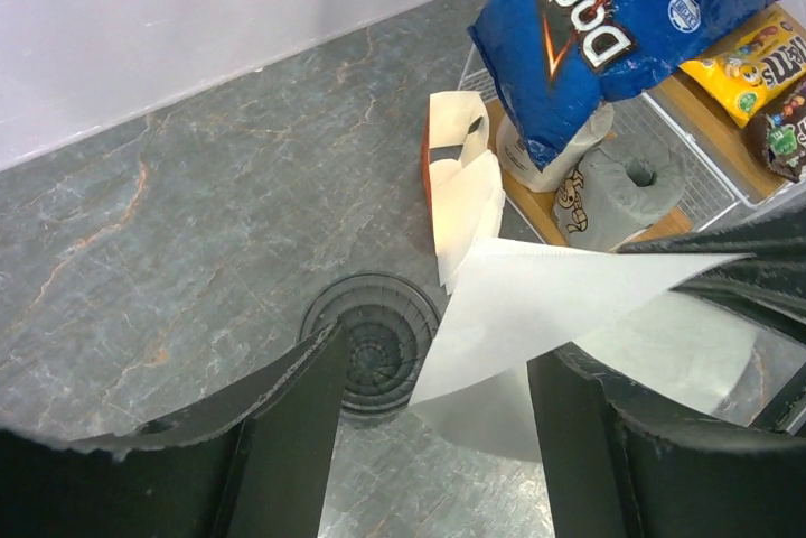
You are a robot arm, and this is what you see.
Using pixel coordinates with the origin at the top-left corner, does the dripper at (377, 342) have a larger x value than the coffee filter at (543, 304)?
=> No.
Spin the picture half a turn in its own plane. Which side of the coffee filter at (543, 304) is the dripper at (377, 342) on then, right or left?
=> Right.
